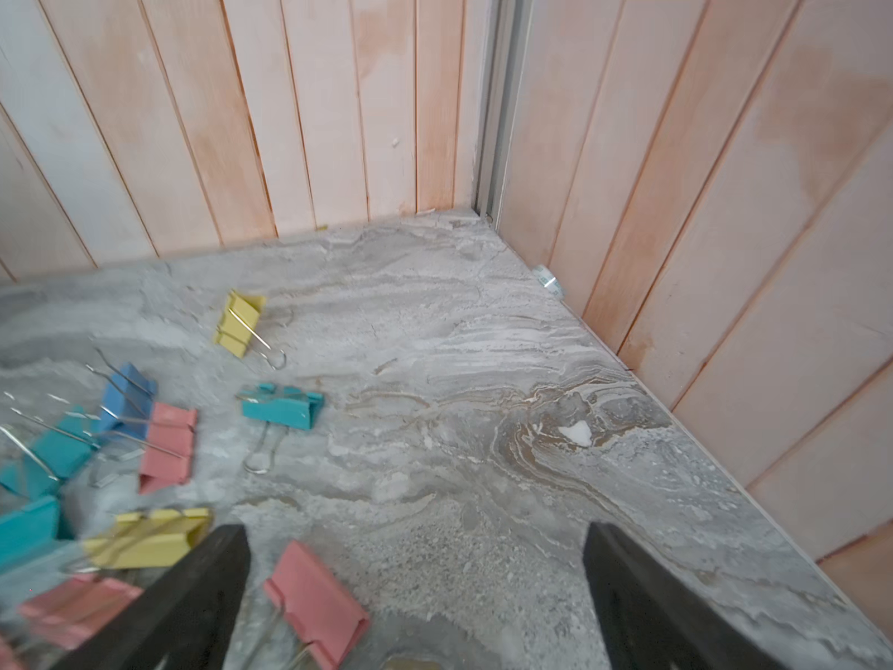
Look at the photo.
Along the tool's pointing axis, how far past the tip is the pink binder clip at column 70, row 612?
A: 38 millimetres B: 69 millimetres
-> A
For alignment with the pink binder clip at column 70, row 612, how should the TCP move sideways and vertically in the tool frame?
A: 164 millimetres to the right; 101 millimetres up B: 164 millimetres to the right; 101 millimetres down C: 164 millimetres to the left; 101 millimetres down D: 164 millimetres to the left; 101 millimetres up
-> C
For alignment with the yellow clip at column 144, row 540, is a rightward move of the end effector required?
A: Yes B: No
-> B
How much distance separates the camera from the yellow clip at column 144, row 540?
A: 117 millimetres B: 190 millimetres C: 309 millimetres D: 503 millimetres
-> B
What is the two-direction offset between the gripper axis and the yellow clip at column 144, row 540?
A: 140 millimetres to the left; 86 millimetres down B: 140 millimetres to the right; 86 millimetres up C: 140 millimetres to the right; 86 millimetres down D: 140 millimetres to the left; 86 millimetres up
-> A
